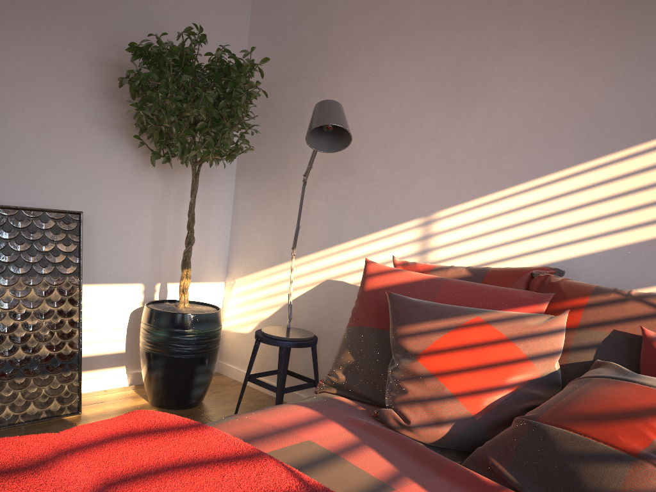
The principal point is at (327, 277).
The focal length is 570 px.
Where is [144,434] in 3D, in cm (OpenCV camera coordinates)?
(-43, 37, 134)

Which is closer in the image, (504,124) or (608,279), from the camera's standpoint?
(608,279)

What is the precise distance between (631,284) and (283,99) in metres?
2.19

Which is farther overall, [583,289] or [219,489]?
[583,289]

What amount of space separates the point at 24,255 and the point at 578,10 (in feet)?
8.66

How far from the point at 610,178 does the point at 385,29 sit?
139 centimetres

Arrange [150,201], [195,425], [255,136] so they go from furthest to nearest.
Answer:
[255,136], [150,201], [195,425]

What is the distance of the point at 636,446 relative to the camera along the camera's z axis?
1.19m

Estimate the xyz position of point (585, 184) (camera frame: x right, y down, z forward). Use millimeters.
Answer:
(1024, -370, 2257)

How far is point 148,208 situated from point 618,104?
8.02 feet

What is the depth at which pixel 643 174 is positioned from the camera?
212cm

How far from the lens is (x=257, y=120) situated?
3.57 m

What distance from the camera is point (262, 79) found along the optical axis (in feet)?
11.6

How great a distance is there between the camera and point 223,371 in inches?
149

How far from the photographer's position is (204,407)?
3.16m

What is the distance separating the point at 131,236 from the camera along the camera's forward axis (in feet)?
10.6

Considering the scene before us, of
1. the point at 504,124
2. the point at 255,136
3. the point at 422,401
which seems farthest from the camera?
the point at 255,136

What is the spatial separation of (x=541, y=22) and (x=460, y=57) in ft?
1.24

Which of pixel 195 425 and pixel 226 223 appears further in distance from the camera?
pixel 226 223

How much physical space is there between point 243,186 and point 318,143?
4.35 feet

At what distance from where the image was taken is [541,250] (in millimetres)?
2374

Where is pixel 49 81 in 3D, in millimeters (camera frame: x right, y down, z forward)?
(-1375, -963, 2795)

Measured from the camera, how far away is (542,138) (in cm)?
237
